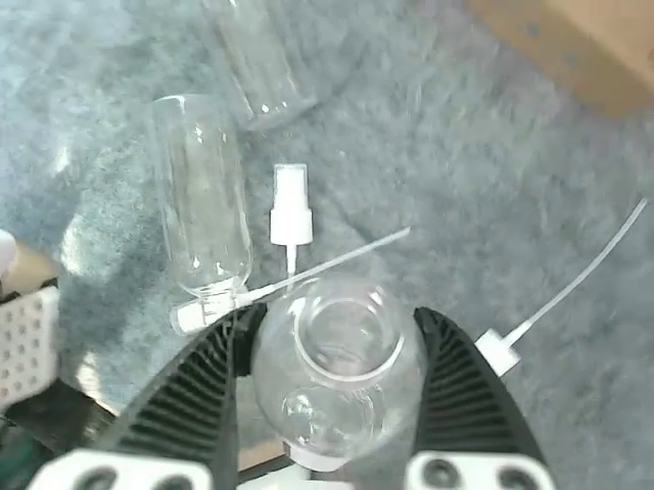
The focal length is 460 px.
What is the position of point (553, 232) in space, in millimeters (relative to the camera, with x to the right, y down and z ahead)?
(129, -8, 276)

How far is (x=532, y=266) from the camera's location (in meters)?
0.278

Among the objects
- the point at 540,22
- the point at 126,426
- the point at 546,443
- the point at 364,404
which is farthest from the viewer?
the point at 546,443

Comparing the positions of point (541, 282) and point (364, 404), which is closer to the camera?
point (364, 404)

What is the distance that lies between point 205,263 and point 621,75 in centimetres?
23.8

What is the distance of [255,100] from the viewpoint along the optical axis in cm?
26.4

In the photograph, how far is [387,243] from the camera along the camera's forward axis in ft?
0.901

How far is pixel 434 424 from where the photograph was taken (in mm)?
90

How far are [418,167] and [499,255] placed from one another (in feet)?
0.236

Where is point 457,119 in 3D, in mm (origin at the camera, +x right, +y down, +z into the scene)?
(70, -73, 269)

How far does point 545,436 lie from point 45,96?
35.7cm

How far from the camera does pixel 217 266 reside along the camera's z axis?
0.271 meters

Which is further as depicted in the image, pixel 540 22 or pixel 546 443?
pixel 546 443

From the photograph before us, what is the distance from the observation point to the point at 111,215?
0.267 meters

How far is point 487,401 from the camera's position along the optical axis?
9.4 cm

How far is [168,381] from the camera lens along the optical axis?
3.77 inches

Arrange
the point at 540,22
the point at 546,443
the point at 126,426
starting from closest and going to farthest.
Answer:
the point at 126,426
the point at 540,22
the point at 546,443

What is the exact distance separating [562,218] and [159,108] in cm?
24.2

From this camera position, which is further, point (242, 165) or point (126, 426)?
point (242, 165)

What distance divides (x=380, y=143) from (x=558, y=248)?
0.406 feet

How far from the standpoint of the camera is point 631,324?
0.282 meters

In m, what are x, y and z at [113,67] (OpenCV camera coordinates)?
(-0.125, -0.100, 0.259)

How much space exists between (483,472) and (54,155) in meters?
0.278
